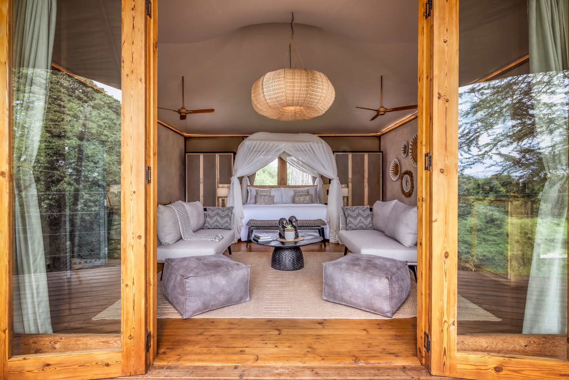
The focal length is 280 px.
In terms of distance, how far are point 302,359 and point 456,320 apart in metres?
0.92

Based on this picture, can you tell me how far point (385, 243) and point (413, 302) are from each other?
754mm

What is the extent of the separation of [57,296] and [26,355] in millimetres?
312

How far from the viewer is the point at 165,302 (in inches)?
104

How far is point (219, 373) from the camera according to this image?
1.62 metres

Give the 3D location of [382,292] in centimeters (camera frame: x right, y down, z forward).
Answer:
(83, 87, 239)

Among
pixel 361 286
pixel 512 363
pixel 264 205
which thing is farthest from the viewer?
pixel 264 205

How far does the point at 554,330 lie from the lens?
1.57m

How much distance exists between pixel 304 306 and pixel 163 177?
5033 mm

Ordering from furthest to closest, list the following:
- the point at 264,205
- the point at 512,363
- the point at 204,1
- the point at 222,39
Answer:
the point at 264,205, the point at 222,39, the point at 204,1, the point at 512,363

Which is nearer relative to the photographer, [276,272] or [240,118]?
[276,272]

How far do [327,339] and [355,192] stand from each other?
598 centimetres

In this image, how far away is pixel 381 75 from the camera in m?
5.17

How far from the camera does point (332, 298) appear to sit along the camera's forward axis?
2.64m

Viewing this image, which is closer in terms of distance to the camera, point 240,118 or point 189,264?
point 189,264

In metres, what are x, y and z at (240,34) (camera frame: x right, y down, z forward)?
(-0.70, -2.48, 4.50)

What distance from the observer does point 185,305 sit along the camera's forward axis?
2355mm

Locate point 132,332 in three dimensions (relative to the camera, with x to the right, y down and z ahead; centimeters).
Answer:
(-84, 79, 156)

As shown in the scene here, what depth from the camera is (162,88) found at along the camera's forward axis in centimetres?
523

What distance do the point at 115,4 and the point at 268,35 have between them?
10.5ft

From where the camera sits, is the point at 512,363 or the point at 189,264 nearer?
the point at 512,363

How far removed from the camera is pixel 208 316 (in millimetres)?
2367

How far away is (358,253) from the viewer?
3.04m
